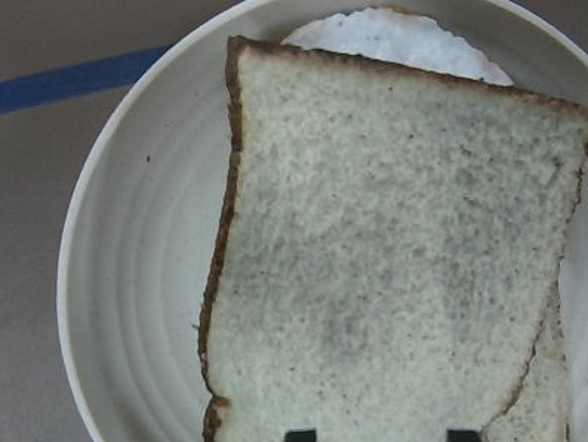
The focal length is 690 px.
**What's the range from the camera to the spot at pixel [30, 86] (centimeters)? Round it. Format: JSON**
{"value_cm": 23}

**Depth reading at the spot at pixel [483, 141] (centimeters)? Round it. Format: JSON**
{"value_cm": 19}

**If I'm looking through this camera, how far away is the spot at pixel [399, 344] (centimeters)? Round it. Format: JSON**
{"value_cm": 20}

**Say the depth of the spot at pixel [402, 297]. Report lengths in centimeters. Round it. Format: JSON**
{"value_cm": 20}

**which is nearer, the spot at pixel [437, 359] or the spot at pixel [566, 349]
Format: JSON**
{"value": "spot at pixel [437, 359]"}

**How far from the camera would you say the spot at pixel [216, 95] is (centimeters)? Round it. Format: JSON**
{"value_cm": 22}

